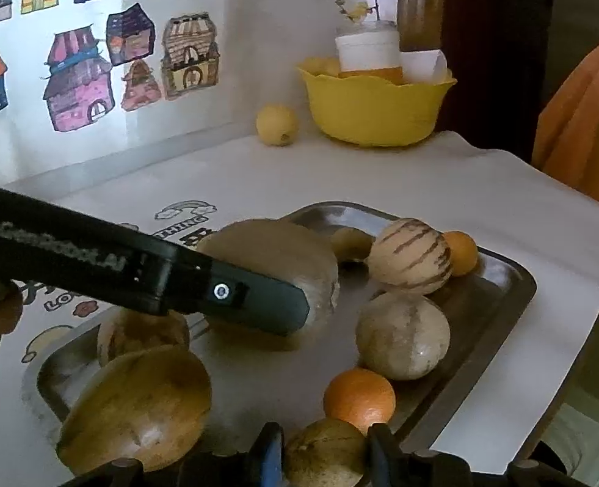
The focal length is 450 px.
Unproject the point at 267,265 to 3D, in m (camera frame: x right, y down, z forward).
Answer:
(-0.012, 0.008, 0.172)

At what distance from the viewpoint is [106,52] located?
434mm

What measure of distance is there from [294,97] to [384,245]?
427 mm

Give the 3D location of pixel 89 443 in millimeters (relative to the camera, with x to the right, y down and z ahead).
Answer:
(-83, 74, 151)

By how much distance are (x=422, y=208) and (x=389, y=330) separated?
0.764 feet

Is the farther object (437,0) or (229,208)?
(437,0)

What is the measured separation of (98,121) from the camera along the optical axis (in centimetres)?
45.7

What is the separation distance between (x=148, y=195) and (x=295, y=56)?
0.309 metres

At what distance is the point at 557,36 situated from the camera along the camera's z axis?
0.636 meters

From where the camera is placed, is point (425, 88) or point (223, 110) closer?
point (425, 88)

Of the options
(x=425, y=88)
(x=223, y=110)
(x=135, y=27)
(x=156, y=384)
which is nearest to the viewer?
(x=156, y=384)

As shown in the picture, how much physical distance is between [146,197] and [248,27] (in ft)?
0.883

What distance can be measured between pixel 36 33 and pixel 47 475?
408 millimetres

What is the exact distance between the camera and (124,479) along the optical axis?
7.6 cm

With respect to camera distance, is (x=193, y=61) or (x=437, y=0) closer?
(x=193, y=61)

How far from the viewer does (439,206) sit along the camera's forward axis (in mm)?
430

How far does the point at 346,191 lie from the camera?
45.9 centimetres

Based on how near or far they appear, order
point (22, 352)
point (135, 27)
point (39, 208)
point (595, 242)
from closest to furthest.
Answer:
point (39, 208), point (22, 352), point (595, 242), point (135, 27)

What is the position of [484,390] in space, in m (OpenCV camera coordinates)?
(0.101, 0.077, 0.224)

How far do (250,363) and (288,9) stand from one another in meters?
0.518

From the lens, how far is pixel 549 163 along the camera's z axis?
0.740 metres

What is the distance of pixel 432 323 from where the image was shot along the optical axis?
217 millimetres

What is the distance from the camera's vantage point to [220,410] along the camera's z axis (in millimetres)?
215
